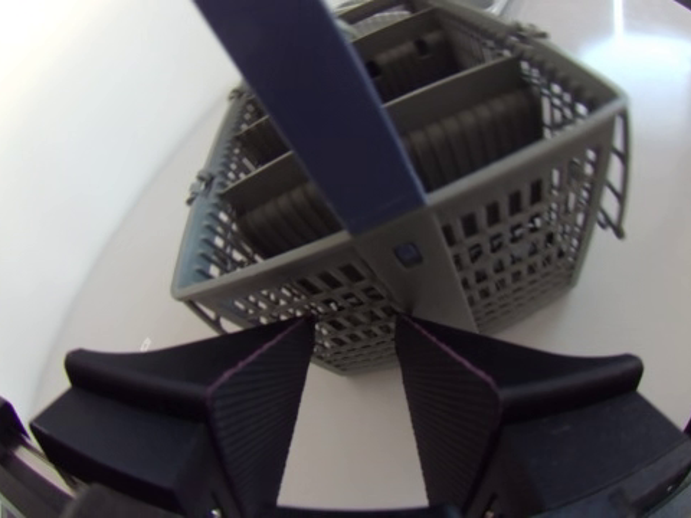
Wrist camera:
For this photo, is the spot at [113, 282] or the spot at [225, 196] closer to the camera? the spot at [225, 196]
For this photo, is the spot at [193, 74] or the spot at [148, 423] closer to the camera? the spot at [148, 423]
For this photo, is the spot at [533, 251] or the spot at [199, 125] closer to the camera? the spot at [533, 251]
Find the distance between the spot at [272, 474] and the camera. 69 mm
